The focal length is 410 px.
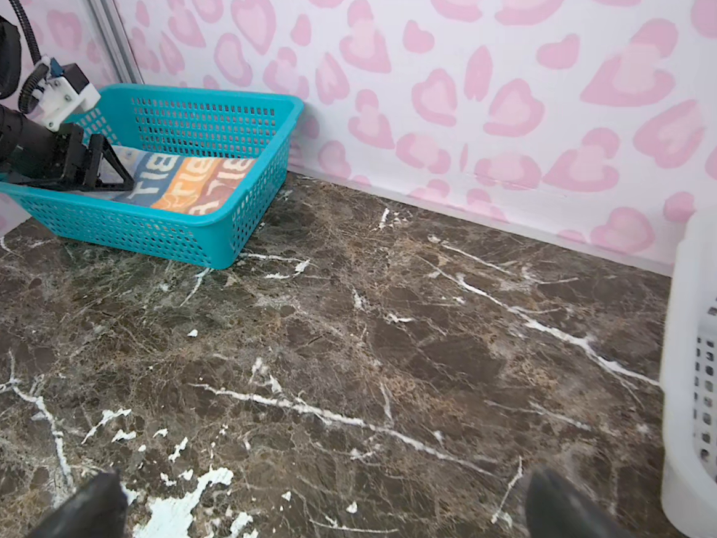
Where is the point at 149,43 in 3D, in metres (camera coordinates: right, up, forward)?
(-0.348, 0.350, 0.647)

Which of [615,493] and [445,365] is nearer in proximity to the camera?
[615,493]

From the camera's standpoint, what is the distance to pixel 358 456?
0.349 meters

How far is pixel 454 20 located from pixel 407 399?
364mm

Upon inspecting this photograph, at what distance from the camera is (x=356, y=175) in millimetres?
623

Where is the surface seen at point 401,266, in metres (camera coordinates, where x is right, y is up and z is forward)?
(0.048, 0.003, 0.488)

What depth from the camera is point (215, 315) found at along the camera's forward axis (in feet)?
1.469

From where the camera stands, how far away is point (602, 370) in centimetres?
39.7

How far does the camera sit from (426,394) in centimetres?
38.4

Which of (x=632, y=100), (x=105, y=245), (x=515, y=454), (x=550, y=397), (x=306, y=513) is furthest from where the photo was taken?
(x=105, y=245)

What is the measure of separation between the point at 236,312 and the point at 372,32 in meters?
0.342

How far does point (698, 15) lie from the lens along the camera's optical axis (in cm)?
36.2

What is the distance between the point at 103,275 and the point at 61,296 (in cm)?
5.1

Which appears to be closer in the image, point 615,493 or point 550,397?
point 615,493

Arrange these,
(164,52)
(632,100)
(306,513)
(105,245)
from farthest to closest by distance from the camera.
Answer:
(164,52) → (105,245) → (632,100) → (306,513)

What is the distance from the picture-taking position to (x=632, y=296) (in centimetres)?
45.1

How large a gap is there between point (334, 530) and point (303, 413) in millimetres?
91

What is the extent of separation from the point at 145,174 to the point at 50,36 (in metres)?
0.278

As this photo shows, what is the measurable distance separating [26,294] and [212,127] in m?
0.330

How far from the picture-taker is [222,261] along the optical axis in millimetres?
478

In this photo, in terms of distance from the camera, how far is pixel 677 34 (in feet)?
1.230

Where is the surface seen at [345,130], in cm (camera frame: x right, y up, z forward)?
(-2.0, 18.4, 58.3)

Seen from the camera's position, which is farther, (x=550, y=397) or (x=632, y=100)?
(x=632, y=100)
